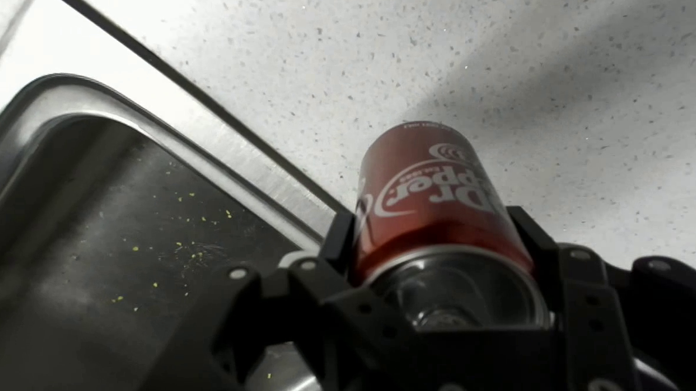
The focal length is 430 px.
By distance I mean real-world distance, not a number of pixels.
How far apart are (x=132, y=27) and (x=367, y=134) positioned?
0.146 m

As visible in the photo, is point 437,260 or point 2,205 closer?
point 437,260

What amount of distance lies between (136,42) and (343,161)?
0.139 m

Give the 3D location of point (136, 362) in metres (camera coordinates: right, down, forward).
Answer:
(-0.264, 0.209, 0.538)

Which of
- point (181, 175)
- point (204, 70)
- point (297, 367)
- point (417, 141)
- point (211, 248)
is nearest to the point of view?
point (417, 141)

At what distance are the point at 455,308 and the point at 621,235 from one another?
0.799 feet

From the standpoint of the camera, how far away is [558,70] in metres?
0.245

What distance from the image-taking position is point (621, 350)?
0.081m

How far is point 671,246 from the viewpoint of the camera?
1.019 feet

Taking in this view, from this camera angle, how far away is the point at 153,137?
274mm

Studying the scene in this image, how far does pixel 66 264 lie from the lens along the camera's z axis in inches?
17.83

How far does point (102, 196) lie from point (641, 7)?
43.5 centimetres

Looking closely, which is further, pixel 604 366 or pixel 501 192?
pixel 501 192

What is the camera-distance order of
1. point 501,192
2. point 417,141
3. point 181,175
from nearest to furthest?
1. point 417,141
2. point 501,192
3. point 181,175

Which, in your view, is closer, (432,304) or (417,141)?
(432,304)

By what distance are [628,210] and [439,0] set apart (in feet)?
0.642

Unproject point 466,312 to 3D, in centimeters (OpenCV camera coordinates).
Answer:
(3.4, 3.4, 12.5)

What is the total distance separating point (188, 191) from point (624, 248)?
0.364 metres

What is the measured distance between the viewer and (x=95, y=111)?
26.0cm

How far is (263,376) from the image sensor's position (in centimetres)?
58.2

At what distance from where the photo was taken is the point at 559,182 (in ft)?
0.935

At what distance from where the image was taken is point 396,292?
127 millimetres

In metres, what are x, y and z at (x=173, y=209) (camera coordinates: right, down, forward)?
(-0.170, 0.014, 0.418)
